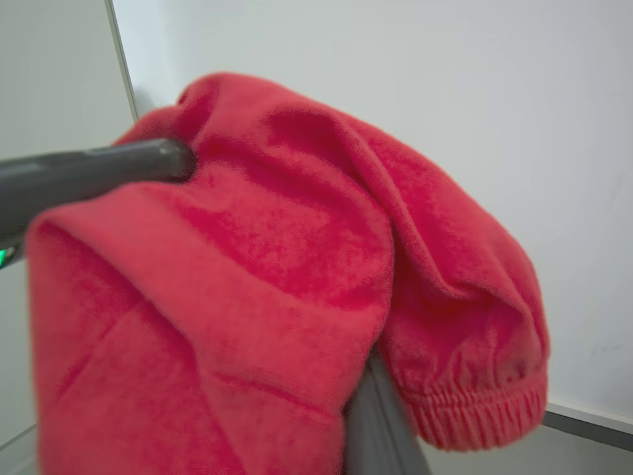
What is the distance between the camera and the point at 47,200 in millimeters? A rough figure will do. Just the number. 75
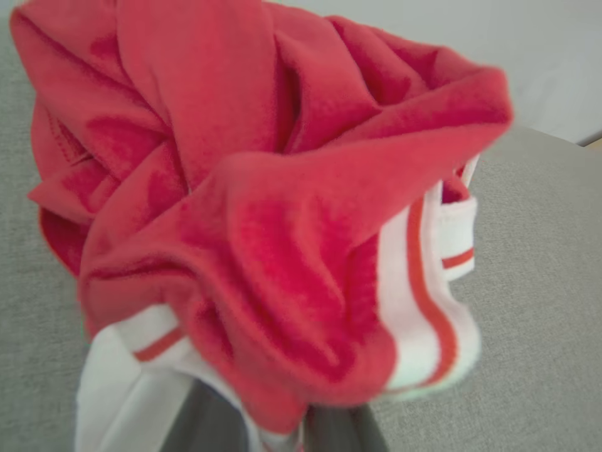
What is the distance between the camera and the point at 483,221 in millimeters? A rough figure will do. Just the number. 201
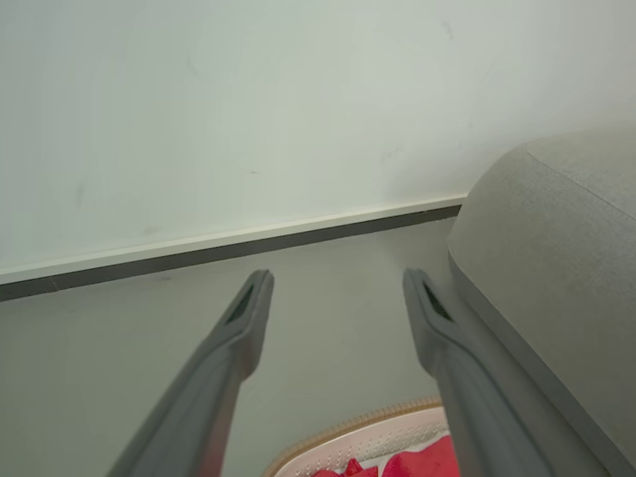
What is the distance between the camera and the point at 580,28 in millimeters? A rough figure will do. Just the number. 640
